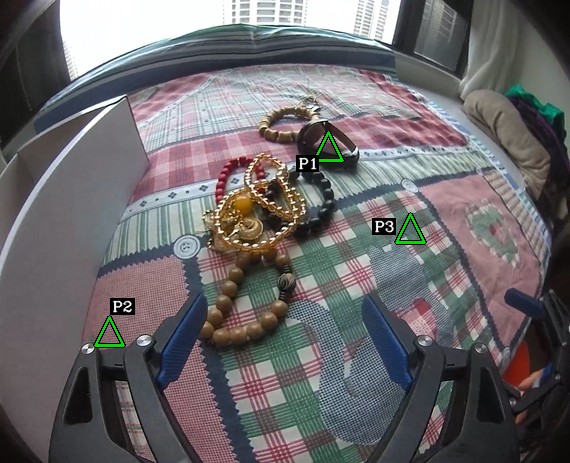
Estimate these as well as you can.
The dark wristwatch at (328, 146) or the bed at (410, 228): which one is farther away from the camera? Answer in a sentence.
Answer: Depth comparison of the dark wristwatch at (328, 146) and the bed at (410, 228): the farther is the dark wristwatch.
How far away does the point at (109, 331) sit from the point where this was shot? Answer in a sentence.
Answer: Looking through the camera, the point at (109, 331) is about 0.121 m away.
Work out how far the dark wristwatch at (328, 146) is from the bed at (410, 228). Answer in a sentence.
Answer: The bed at (410, 228) lies at a distance from the dark wristwatch at (328, 146) of about 0.141 m.
